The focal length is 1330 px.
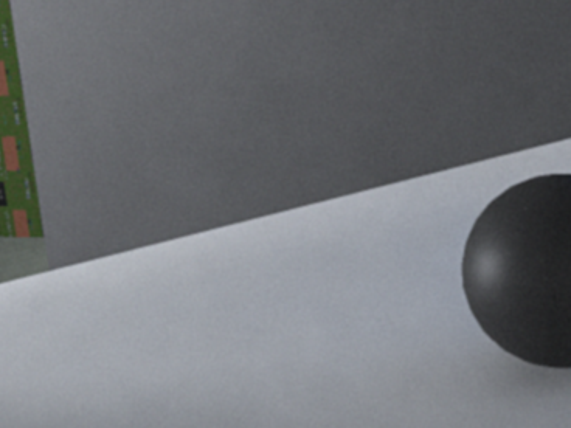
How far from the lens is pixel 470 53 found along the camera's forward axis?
831mm

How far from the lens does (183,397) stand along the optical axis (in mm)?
281

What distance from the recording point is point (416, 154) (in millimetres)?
855

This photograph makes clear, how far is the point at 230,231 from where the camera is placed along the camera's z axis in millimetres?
415

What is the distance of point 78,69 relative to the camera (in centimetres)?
89.6

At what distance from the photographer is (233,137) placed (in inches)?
34.71
